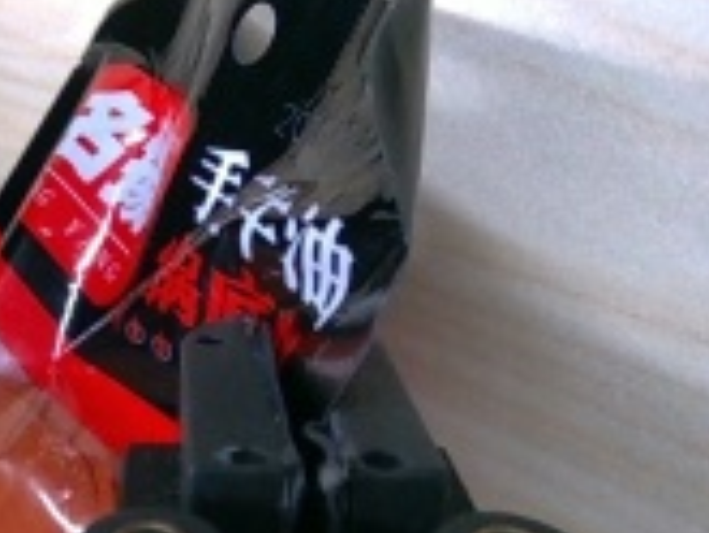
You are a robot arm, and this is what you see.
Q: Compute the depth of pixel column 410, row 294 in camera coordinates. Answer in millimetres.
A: 133 mm.
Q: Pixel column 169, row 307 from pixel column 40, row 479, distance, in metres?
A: 0.025 m.
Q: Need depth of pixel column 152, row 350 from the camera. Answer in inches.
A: 4.2 in.
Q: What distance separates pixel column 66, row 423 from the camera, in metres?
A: 0.108 m.
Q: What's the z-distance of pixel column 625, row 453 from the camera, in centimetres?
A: 11.8 cm.
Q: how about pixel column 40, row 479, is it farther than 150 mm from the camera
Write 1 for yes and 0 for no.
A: 0
